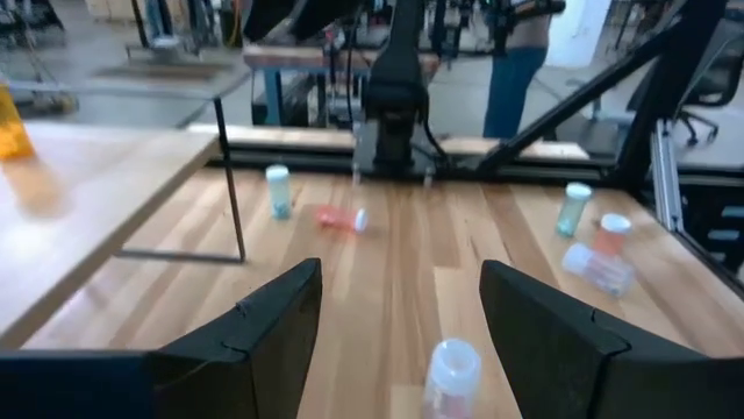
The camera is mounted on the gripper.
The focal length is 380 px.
Q: On a slide of this picture viewed from its printed side, which way from the pink bottle located at (334,217) is the orange bottle located at (19,143), left or right?
A: left
Q: Suppose the pink bottle located at (334,217) gets packed so it sits right over the white cap located at (456,360). In the photo, does the pink bottle located at (334,217) move right or left?
A: right
Q: If y grows downward from the top of the photo, does the white cap located at (456,360) have a bigger y than the orange bottle located at (19,143)?
A: yes
Q: Filling the blank in 'the white cap located at (456,360) is to the ___ of the orange bottle located at (19,143)', which word makes it false, right or left?
A: left
